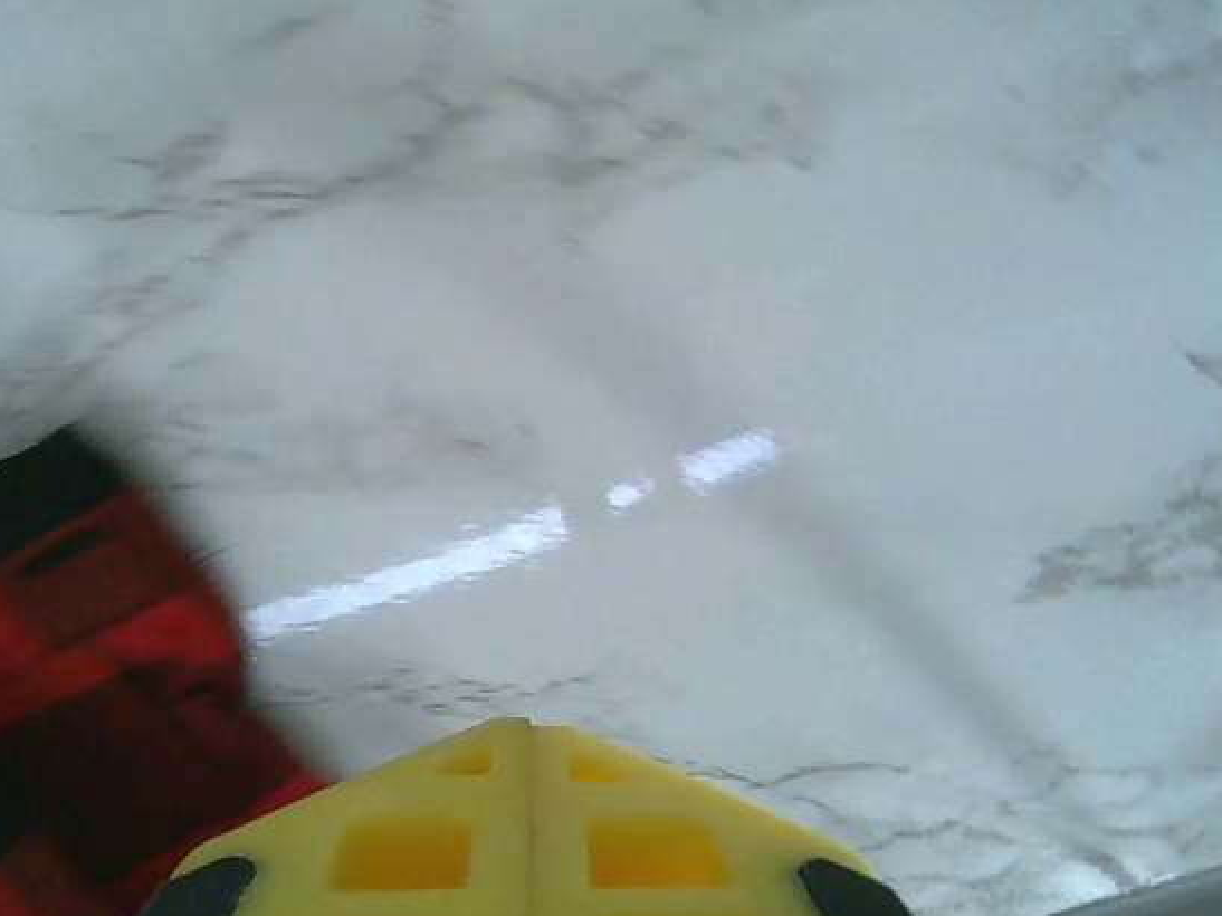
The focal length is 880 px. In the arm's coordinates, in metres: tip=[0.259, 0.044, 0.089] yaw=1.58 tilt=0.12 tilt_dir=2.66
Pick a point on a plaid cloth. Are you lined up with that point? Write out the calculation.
Plaid cloth: pixel (36, 731)
Spot straight below the gripper: (509, 484)
Gap right in the picture ≈ -0.090 m
Gap up in the picture ≈ -0.043 m
Picture right, in the arm's axes = (cos(yaw), sin(yaw)) = (cos(1.58), sin(1.58)) = (-0.009, 1.000)
Picture up, in the arm's axes = (-sin(yaw), cos(yaw)) = (-1.000, -0.009)
Move = gap right × picture right + gap up × picture up = -0.090 × (-0.009, 1.000) + (-0.043) × (-1.000, -0.009) = (0.044, -0.090) m
Goal = tip + move = (0.259, 0.044) + (0.044, -0.090) = (0.303, -0.046) m
Length of the move = √(0.044² + (-0.090)²) = 0.100 m
Lined up (within 0.02 m)? 0.100 ≥ 0.02, so no
